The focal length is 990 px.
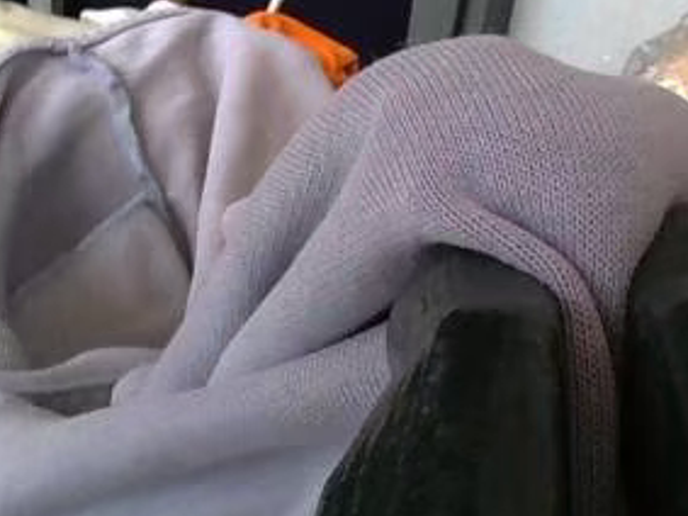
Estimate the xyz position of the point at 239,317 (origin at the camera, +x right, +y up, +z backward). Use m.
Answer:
(-0.013, -0.007, -0.126)

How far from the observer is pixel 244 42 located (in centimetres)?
37.8

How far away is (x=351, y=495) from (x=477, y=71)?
1.78 inches

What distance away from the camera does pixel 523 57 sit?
95mm

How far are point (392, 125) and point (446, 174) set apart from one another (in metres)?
0.011

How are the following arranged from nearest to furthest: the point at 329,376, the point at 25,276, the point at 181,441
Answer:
the point at 329,376, the point at 181,441, the point at 25,276

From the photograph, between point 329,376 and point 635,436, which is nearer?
point 635,436

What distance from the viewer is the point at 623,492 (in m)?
0.075

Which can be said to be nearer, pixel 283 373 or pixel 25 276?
pixel 283 373

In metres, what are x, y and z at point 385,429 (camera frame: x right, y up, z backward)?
(0.003, -0.011, -0.067)

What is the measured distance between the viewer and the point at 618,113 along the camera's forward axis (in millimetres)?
87

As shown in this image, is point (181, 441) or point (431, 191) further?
point (181, 441)

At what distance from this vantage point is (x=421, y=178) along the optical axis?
0.087 metres

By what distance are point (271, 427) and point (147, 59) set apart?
0.928 feet

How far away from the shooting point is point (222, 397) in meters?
0.120

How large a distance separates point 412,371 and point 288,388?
0.042m

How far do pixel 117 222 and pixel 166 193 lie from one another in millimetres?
18

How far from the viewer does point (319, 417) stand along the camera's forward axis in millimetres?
108

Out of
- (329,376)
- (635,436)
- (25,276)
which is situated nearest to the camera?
(635,436)

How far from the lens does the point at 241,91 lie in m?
0.359

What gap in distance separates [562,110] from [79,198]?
279mm

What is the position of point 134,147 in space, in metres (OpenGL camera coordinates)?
(-0.071, 0.039, -0.352)

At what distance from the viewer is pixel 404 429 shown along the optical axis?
0.065 meters
